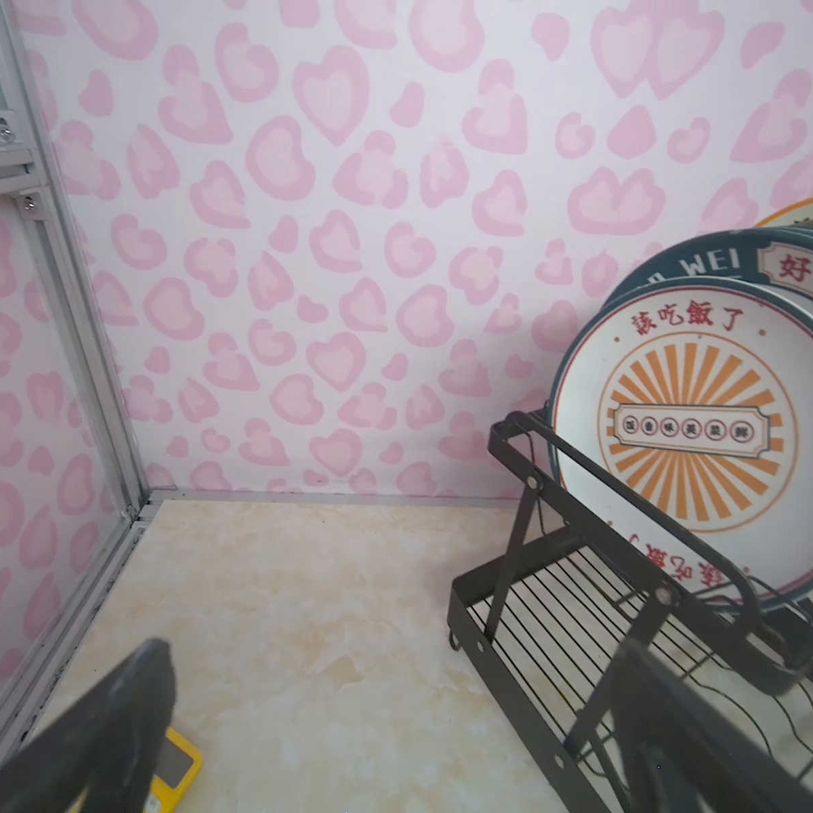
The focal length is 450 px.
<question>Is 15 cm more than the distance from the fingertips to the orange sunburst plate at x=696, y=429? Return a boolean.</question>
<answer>false</answer>
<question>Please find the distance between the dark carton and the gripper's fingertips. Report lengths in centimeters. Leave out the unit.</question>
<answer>no dark carton in view</answer>
